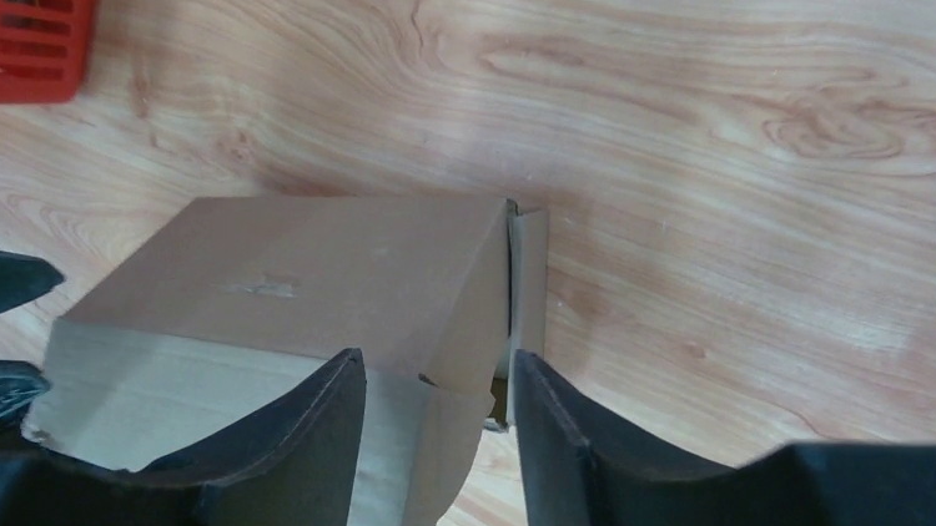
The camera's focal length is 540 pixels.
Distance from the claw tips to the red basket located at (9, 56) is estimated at 33.8 cm.
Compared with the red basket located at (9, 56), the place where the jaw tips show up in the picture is lower.
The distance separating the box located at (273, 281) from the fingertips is 8.2 cm.
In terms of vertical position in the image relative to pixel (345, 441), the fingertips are further up.
